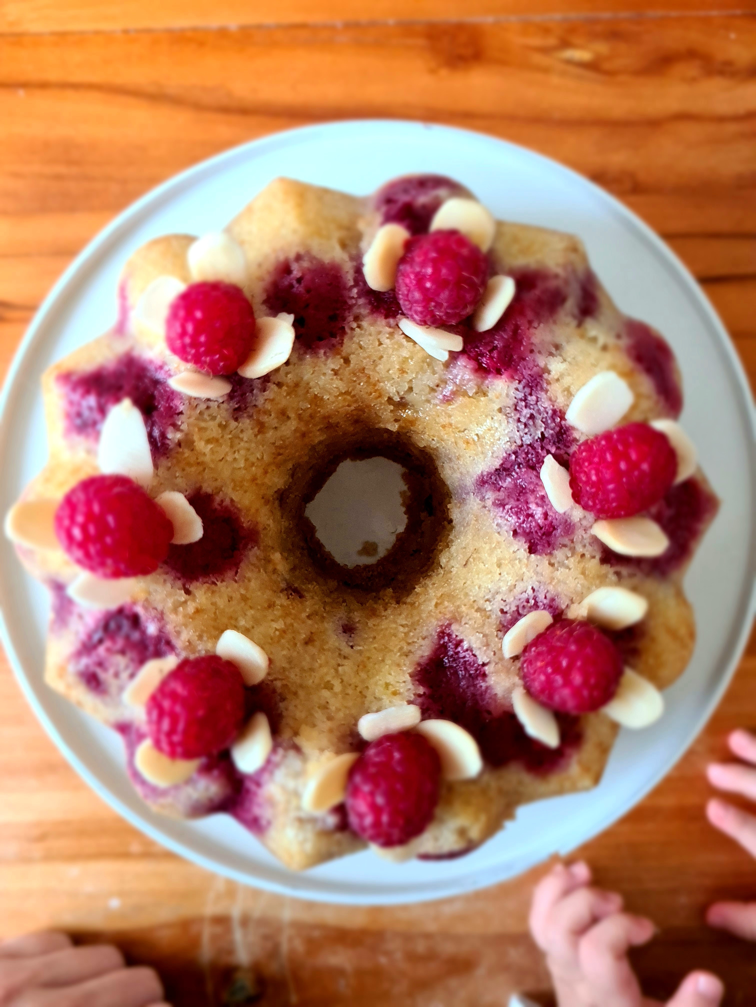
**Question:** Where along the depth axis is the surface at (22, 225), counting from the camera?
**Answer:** roughly 0.333 m

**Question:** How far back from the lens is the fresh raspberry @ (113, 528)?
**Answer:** roughly 0.238 m

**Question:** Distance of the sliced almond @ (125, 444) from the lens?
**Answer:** roughly 0.249 m

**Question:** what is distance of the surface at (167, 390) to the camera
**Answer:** roughly 0.259 m

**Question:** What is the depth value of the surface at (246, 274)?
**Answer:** roughly 0.260 m

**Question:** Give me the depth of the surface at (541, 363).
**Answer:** roughly 0.262 m

